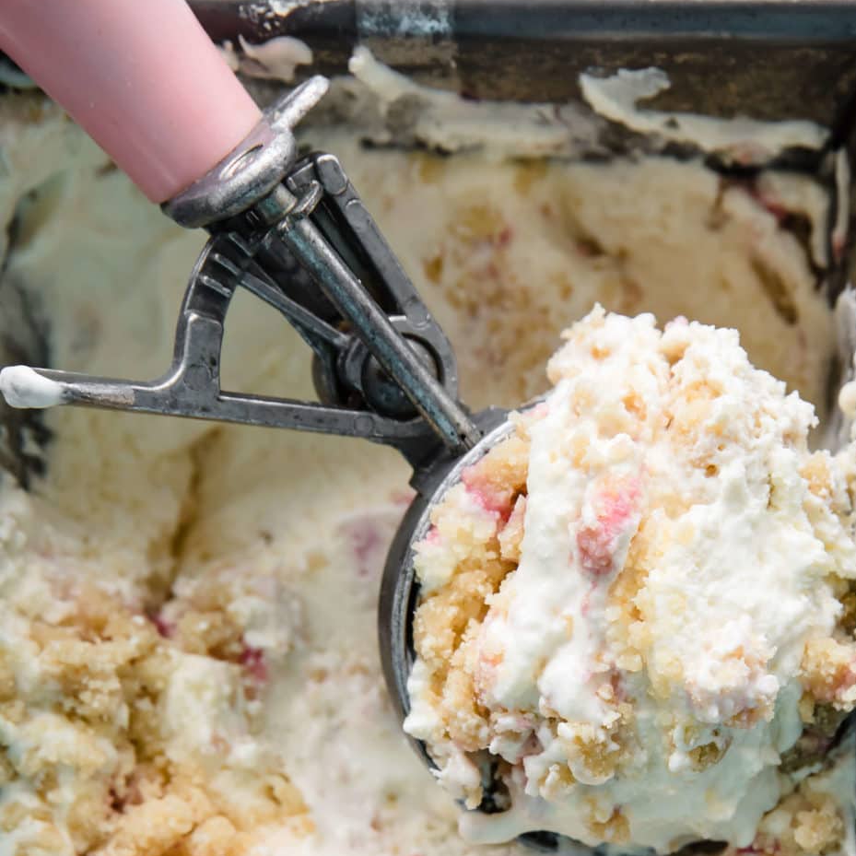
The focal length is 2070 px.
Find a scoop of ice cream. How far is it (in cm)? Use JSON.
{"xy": [639, 594], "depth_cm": 24.2}
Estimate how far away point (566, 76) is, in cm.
26.5
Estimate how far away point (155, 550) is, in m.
0.28
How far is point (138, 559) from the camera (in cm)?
28.0
